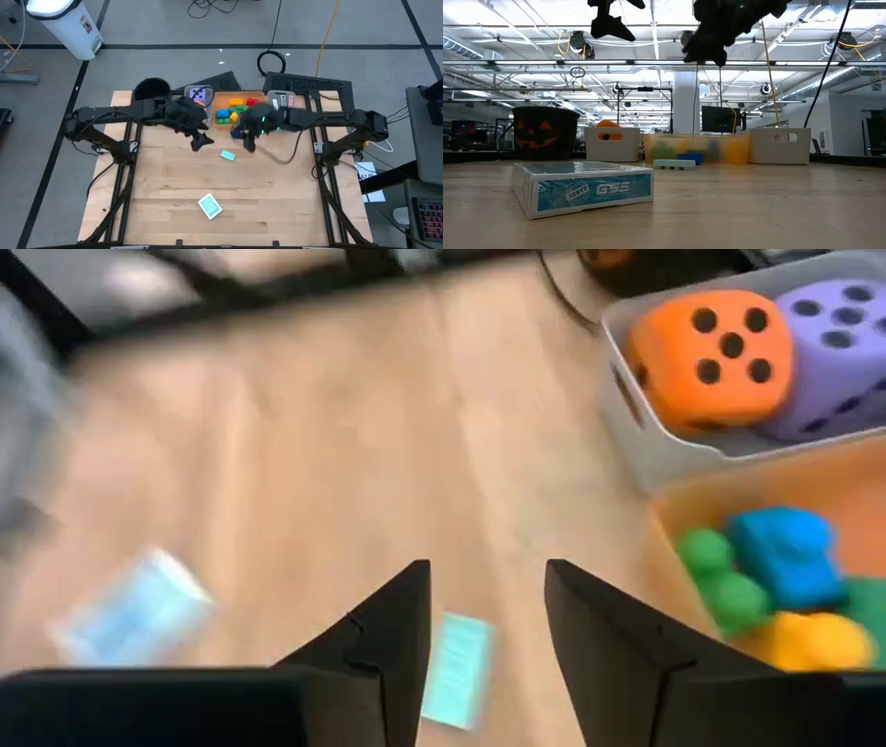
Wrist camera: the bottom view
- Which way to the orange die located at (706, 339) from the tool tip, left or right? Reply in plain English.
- In this image, the orange die located at (706, 339) sits on the gripper's right.
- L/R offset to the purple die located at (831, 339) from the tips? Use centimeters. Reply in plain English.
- The side offset from the fingertips to the purple die located at (831, 339) works out to 23.1 centimeters to the right.
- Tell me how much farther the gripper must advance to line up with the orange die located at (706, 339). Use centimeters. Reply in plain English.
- Ignoring sideways offset, the orange die located at (706, 339) is ahead of the fingertips along the tool axis by 19.3 centimeters.
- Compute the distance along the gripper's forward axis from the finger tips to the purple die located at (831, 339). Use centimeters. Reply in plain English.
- The gripper's remaining advance to be level with the purple die located at (831, 339) is 20.0 centimeters.
